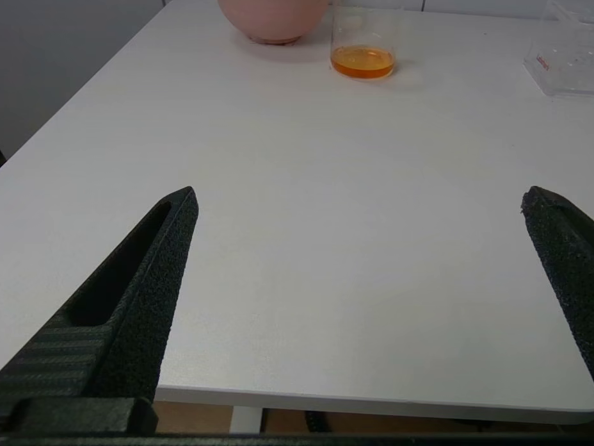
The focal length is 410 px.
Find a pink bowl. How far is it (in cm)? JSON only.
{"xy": [276, 14], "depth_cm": 46.1}
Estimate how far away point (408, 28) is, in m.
0.546
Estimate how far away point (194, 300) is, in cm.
24.5
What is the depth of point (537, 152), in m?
0.368
